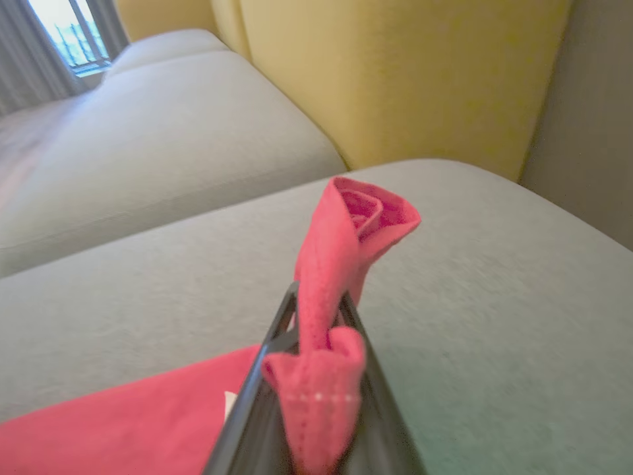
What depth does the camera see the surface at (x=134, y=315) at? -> Roughly 22 centimeters.
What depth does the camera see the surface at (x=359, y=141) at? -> Roughly 51 centimeters.
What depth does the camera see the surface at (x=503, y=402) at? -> Roughly 16 centimeters.
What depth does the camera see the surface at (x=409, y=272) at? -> Roughly 23 centimeters.
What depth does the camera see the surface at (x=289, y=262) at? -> Roughly 25 centimeters.
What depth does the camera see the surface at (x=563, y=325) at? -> Roughly 19 centimeters.
